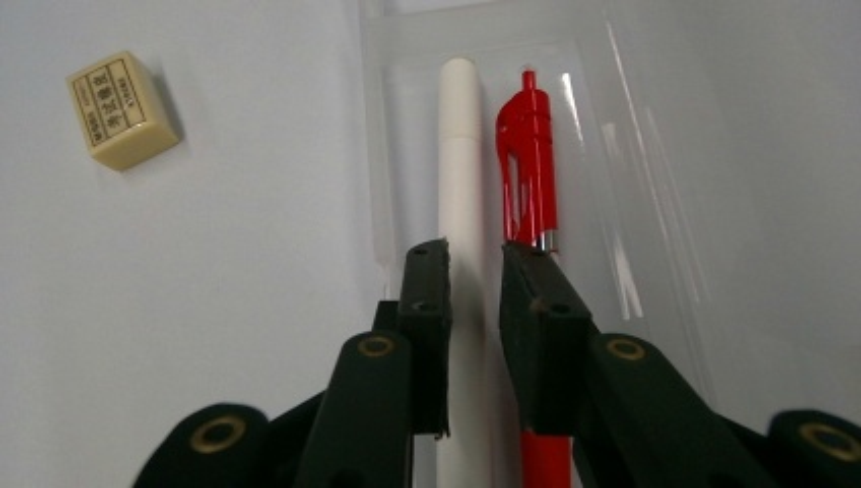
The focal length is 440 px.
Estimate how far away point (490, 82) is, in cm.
14.4
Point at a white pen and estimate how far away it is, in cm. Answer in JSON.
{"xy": [461, 184], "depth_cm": 11.2}
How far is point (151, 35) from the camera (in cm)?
16.2
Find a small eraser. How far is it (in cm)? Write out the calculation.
Location: (120, 110)
Endpoints: (95, 65), (143, 162)
Apparent span = sqrt((143 - 95)**2 + (162 - 65)**2) = 108 px
True span ~ 3.5 cm
Distance from the camera = focal length * true span / apparent span = 440 * 3.5 / 108 = 14.3 cm
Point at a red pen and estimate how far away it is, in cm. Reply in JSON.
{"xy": [526, 161], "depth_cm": 12.3}
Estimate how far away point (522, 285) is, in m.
0.079
